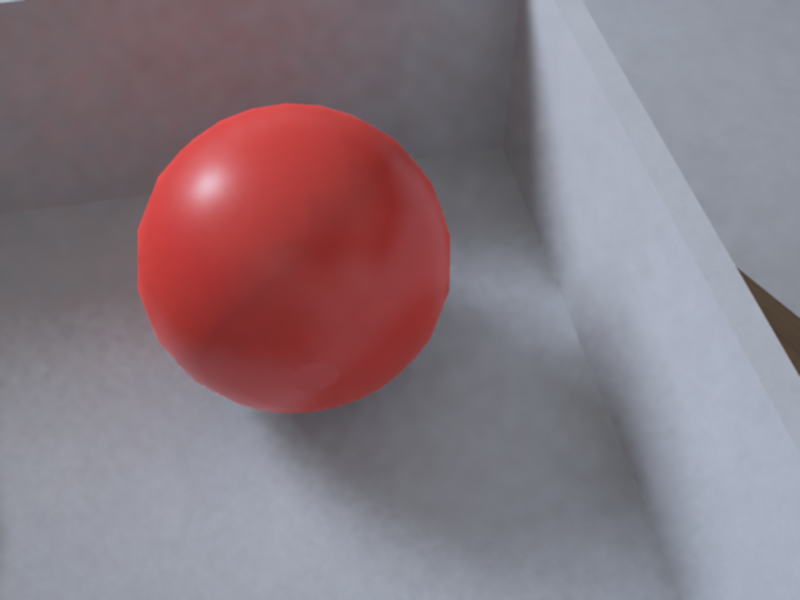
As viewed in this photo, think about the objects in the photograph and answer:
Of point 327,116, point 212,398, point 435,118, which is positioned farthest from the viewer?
point 435,118

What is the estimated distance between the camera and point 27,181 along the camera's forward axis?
270 millimetres

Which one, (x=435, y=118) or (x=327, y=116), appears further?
(x=435, y=118)

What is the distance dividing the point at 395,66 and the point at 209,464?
12.8 cm

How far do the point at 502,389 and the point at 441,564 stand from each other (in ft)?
0.170

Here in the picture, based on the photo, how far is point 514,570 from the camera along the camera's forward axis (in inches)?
8.01

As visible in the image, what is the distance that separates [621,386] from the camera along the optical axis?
218 mm

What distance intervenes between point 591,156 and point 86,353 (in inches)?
5.75

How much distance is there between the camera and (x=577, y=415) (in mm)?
230

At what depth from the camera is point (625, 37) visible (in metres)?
1.673

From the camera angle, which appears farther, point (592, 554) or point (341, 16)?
point (341, 16)

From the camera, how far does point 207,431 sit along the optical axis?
0.227 m

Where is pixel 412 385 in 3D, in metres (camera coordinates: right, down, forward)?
(0.003, 0.023, 0.236)

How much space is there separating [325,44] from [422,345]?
0.325ft

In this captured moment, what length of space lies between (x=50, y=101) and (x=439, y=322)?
128 millimetres

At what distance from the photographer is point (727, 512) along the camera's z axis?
17.0 cm

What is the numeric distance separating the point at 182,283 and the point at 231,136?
34 millimetres

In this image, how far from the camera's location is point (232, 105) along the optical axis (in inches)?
10.34

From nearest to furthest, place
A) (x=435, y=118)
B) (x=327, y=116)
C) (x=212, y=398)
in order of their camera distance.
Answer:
(x=327, y=116), (x=212, y=398), (x=435, y=118)

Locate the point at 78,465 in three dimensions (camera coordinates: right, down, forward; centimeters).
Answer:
(-8.1, 4.2, 22.1)

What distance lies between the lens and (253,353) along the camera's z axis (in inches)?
7.30

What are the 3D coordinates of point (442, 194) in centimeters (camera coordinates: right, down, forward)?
(1.4, -3.4, 28.3)
